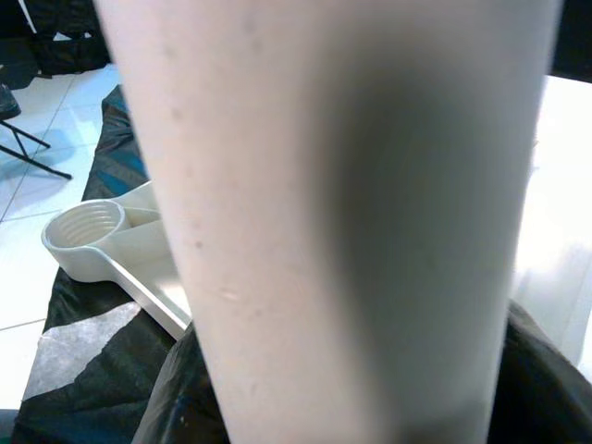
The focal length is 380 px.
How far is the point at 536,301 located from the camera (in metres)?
0.235

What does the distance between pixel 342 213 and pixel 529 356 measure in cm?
4.3

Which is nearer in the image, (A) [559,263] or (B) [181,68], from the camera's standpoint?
(B) [181,68]

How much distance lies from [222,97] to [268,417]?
0.155 ft

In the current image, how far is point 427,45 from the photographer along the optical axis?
0.135 feet

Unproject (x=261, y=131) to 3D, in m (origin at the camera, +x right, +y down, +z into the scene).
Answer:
(-0.004, -0.010, 0.044)

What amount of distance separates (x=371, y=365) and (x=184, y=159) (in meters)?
0.039

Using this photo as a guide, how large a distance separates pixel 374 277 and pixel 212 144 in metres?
0.027

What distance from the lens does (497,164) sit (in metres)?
0.048

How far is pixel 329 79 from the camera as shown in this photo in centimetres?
4.1

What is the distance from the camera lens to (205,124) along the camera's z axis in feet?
0.150

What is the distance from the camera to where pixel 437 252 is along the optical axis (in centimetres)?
4.9

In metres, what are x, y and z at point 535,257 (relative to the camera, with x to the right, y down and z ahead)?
(0.173, 0.029, 0.270)

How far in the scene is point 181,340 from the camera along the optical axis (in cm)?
7.1

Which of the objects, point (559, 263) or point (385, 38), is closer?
point (385, 38)

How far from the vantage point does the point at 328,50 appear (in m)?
0.041

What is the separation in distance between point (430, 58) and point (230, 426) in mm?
61

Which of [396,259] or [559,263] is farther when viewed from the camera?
[559,263]

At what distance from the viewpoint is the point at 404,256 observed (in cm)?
4.8

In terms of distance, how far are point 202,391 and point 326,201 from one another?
39mm

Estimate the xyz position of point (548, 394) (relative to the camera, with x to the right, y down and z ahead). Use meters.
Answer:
(0.040, 0.028, 0.059)
